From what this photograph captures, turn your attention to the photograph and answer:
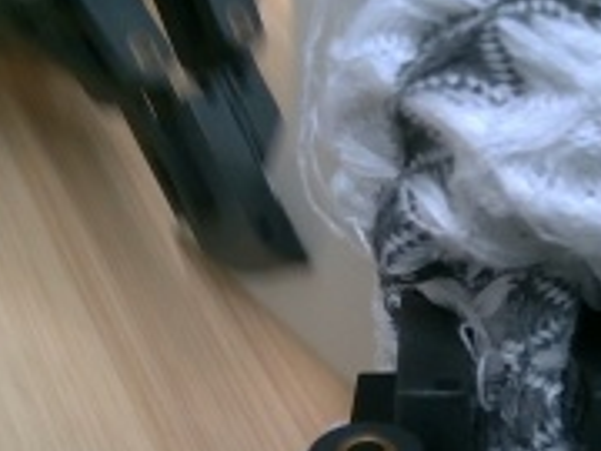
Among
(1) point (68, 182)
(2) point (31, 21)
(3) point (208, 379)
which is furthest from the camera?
(1) point (68, 182)

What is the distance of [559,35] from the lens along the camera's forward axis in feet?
0.250

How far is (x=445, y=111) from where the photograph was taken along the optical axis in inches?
3.07

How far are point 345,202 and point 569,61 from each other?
31 millimetres

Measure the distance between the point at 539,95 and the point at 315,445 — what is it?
43mm

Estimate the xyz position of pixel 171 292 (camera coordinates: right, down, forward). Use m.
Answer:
(-0.028, 0.015, 0.172)

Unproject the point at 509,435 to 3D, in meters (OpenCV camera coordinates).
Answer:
(0.023, 0.023, 0.076)

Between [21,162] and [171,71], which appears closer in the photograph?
[171,71]

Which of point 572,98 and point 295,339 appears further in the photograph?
point 295,339

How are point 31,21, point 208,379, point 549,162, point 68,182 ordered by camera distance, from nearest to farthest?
point 549,162, point 31,21, point 208,379, point 68,182

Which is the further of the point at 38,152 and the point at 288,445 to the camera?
the point at 38,152

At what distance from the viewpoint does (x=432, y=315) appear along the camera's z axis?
8.7cm

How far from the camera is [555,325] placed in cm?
7.7

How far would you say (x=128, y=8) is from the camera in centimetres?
13.7

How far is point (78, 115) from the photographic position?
20.4 cm

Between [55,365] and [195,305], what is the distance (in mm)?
31

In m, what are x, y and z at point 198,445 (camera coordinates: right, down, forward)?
(-0.020, 0.044, 0.148)

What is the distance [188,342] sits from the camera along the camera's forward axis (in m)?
0.163

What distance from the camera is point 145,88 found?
137mm

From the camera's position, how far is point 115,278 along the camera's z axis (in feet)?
0.564
